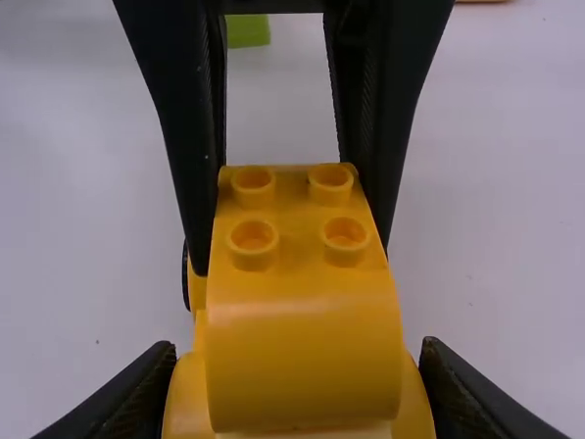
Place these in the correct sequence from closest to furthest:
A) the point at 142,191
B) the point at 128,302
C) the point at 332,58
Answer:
the point at 332,58 → the point at 128,302 → the point at 142,191

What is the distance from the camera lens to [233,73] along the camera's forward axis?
0.24m

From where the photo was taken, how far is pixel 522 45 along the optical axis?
287mm

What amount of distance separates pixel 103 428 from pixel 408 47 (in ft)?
0.27

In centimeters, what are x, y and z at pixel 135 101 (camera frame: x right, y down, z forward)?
(-8.9, -6.7, 21.8)

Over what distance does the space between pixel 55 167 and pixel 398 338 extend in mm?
175

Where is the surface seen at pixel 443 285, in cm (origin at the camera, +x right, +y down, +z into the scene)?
(5.3, 2.3, 13.5)

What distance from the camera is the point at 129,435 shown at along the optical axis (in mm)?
69

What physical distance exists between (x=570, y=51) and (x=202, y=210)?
0.33 metres

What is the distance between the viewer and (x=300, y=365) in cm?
6.3

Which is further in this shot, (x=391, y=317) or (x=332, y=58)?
(x=332, y=58)

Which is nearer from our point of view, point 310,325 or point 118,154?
point 310,325

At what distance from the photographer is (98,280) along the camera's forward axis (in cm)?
13.4

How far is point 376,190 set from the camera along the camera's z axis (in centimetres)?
8.0

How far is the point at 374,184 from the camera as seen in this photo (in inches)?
3.13

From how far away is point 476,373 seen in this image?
73mm

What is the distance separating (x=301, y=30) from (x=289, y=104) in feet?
0.37

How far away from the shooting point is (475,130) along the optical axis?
20.5 cm

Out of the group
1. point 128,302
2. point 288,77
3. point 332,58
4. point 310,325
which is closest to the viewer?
point 310,325

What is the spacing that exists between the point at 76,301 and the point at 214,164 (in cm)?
8.7

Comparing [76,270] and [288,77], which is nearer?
[76,270]

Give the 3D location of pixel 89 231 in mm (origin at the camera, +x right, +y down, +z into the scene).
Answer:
(-79, 5, 149)

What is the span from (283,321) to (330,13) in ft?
0.29
